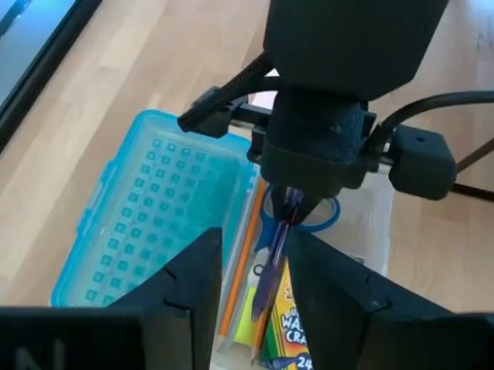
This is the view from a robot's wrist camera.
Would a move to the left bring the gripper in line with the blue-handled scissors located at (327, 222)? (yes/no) no
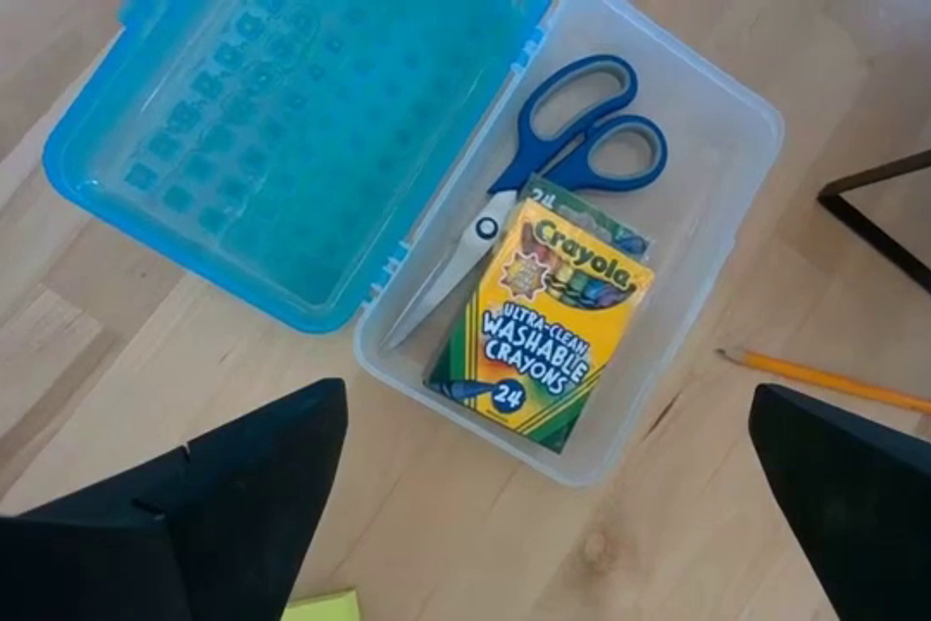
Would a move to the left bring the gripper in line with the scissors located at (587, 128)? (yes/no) no
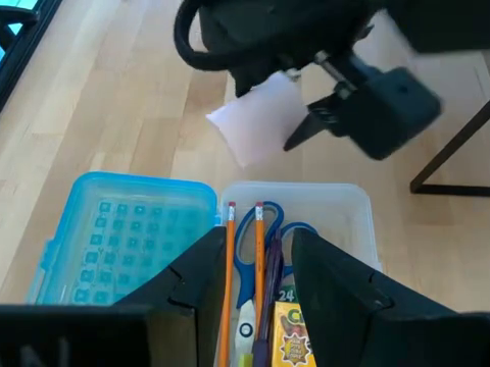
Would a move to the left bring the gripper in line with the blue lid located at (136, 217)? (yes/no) yes
